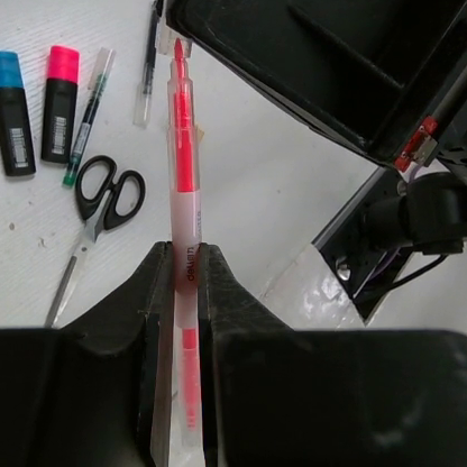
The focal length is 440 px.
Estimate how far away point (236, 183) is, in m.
0.48
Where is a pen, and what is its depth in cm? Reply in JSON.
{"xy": [106, 57], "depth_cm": 42.7}
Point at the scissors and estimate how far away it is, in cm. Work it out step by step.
Position in the image: (100, 217)
Opposite edges: (47, 314), (115, 179)
Apparent span = sqrt((115 - 47)^2 + (314 - 179)^2) = 151 px
Actual span: about 13.1 cm
Distance = focal length * actual span / apparent span = 440 * 13.1 / 151 = 38.2 cm
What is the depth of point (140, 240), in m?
0.41
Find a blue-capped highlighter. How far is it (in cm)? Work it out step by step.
Position in the image: (8, 99)
Opposite edges: (0, 52), (21, 175)
Apparent span = sqrt((21 - 0)^2 + (175 - 52)^2) = 125 px
Actual span: about 10.4 cm
Distance = focal length * actual span / apparent span = 440 * 10.4 / 125 = 36.6 cm
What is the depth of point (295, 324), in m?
0.48
